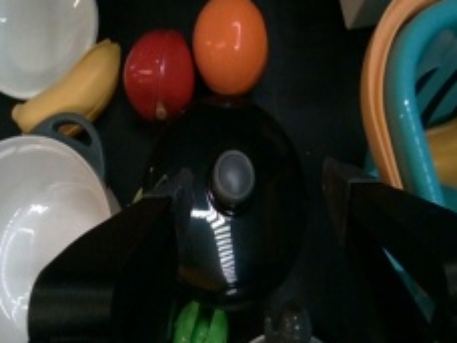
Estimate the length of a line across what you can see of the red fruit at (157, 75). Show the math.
Physical size ≈ 4.8 cm
Edge pixels: (123, 75), (193, 75)
Size in pixels = 193 - 123 = 70 px
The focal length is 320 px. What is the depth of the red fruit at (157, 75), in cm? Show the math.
Depth = focal length × physical size / size in pixels = 320 × 4.8 / 70 = 21.9 cm
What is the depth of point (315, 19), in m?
0.285
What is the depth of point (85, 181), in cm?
20.3
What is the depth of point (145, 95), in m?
0.217
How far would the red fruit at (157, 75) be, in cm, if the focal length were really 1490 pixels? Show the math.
Depth = focal length × physical size / size in pixels = 1490 × 4.8 / 70 = 102.2 cm
